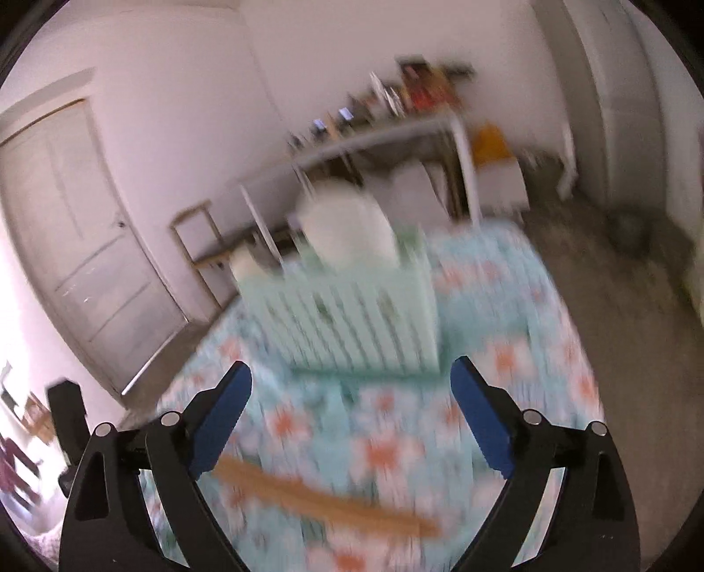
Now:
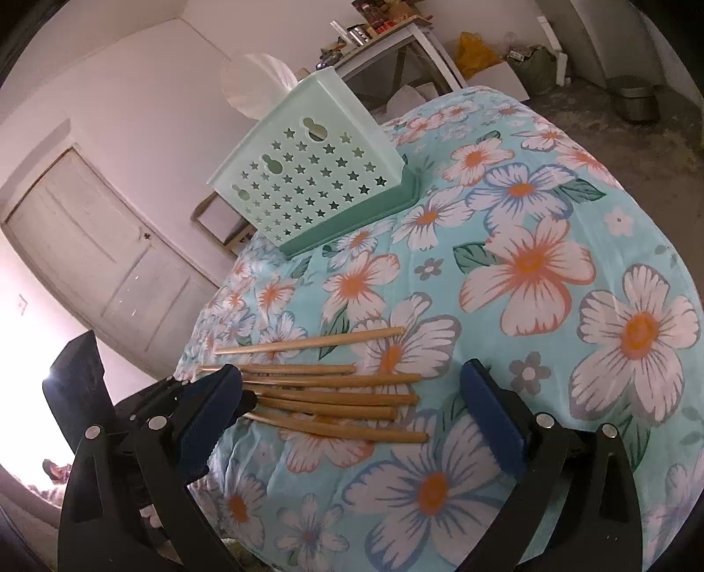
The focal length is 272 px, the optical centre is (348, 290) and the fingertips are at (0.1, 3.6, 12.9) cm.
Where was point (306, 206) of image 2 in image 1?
[337, 352]
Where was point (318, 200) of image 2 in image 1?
[353, 354]
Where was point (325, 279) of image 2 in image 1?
[350, 437]
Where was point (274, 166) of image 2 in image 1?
[323, 310]
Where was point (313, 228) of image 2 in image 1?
[335, 367]
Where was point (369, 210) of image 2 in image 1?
[397, 374]
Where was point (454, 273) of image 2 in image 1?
[470, 484]
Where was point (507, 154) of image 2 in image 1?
[533, 370]
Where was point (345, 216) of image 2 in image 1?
[372, 372]
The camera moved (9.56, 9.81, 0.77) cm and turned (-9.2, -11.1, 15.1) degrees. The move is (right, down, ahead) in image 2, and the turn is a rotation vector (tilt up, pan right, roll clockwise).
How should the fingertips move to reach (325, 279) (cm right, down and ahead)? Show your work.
Same point in image 1: (350, 437)
Lens distortion: noticeable, but triangulation still works here
Corrected for the turn = (350, 437) rotated by (9.2, 11.1, -15.1) degrees = (433, 377)
Disparity in x = 433 - 325 = 108 px
Pixels from centre = 433 - 348 = 85 px
Depth = (focal length × move right - pixels from centre × move ahead) / disparity = (272 × 9.56 - 85 × 0.77) / 108 = (2600.32 - 65.45) / 108 = 2534.87 / 108 = 23.5 cm
Right of the camera = (x - centre x) × depth / focal length = (325 - 348) × 23.5 / 272 = -2.0 cm
Down from the camera = (y - centre y) × depth / focal length = (279 - 290) × 23.5 / 272 = -1.0 cm
Offset = (right, down, depth) - fingertips = (-2.0, -1.0, 23.5) - (0.1, 3.6, 12.9) = (-2.1, -4.6, 10.6) cm
If I closed now, would that point be between the fingertips? no
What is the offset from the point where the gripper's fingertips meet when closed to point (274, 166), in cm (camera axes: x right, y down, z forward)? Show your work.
Same point in image 1: (323, 310)
Lens distortion: too large to triangulate
Estimated depth ≈ 23.1 cm
Right of the camera ≈ -7.0 cm
Down from the camera ≈ -11.8 cm
Offset = (right, down, depth) - fingertips = (-7.0, -11.8, 23.1) - (0.1, 3.6, 12.9) = (-7.1, -15.4, 10.2) cm
If I closed now, would that point be between the fingertips? no
